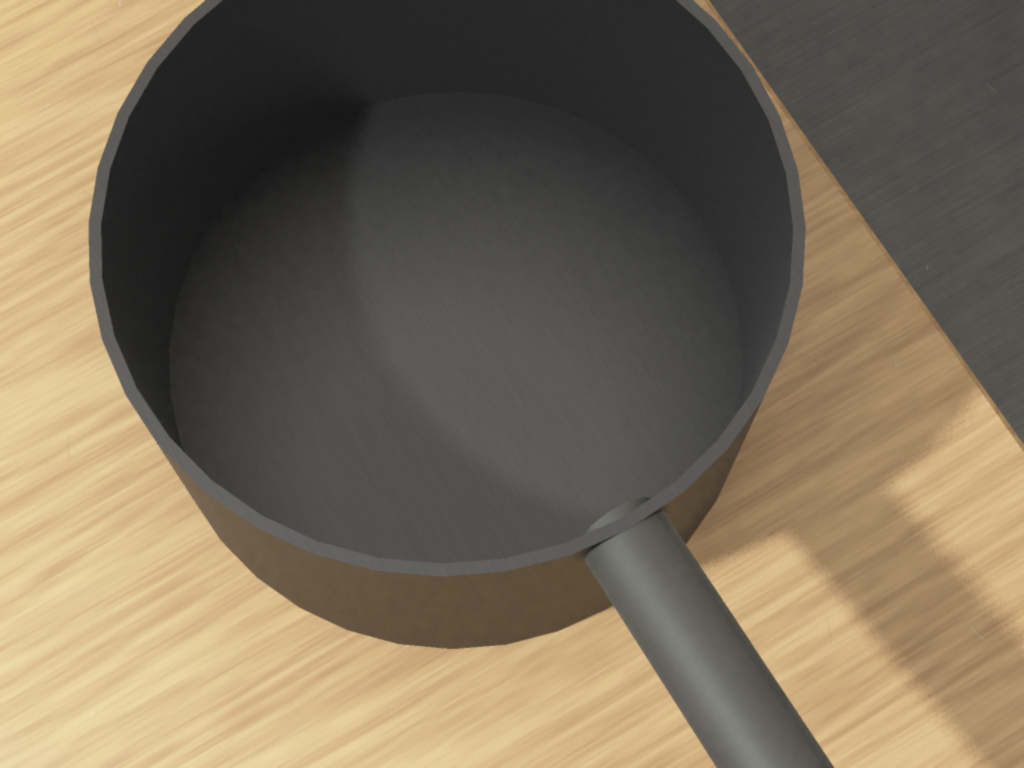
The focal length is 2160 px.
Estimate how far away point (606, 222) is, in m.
0.611
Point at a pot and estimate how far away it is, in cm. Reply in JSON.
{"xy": [463, 316], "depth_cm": 60.2}
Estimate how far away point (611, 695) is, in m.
0.573
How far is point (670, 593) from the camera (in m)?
0.482
